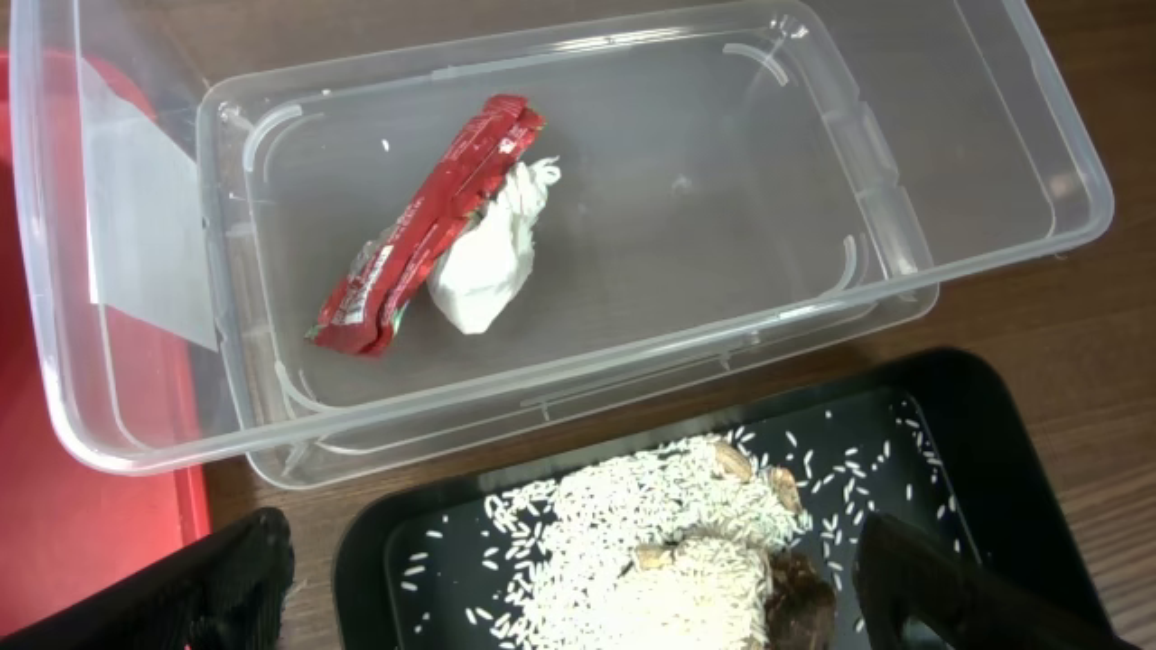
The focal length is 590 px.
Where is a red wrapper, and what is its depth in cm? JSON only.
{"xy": [358, 318], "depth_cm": 20.9}
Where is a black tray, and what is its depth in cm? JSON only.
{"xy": [932, 399], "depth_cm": 26.2}
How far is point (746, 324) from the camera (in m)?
0.161
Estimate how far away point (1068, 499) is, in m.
0.267
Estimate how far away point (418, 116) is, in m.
0.277
